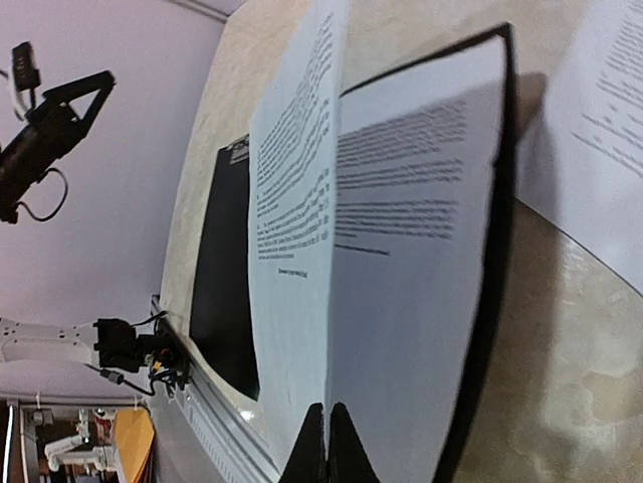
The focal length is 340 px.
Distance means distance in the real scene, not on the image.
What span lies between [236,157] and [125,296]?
0.481m

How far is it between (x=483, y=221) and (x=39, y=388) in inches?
36.84

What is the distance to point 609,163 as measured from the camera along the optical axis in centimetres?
13.4

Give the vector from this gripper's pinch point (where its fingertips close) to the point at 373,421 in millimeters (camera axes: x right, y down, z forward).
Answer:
(26, 46, 76)

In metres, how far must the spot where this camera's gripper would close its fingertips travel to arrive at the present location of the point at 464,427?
0.082

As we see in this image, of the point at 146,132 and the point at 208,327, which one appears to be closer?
the point at 208,327

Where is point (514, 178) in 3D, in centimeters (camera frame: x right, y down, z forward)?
(8.4, -2.7, 13.2)

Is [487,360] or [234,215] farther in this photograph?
[234,215]

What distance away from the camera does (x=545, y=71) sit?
0.164 m

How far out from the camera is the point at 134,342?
52.8cm

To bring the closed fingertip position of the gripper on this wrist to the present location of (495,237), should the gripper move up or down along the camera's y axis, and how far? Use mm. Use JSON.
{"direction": "up", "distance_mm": 54}

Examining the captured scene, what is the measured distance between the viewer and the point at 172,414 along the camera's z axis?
1.910 ft

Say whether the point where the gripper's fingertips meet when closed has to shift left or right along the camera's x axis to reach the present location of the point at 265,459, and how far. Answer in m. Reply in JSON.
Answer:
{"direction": "left", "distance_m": 0.065}

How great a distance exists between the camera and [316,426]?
0.078 metres

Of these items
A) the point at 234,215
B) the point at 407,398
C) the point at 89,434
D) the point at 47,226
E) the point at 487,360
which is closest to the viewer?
the point at 487,360

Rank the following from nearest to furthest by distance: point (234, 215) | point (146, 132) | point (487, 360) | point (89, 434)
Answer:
point (487, 360) → point (234, 215) → point (146, 132) → point (89, 434)

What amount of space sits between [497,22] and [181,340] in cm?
63.4

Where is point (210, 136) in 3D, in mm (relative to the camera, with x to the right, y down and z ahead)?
(-208, -192, 590)

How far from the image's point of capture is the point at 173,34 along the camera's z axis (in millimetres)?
673

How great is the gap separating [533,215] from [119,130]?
2.542ft

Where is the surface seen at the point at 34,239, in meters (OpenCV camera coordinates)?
(-0.612, -0.001, 0.549)

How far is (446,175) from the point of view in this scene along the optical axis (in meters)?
0.159

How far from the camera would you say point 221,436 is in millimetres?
408

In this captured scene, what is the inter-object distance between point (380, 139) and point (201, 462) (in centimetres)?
54.5

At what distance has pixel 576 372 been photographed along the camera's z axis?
0.135 meters

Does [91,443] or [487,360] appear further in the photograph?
[91,443]

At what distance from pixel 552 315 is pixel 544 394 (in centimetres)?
4.4
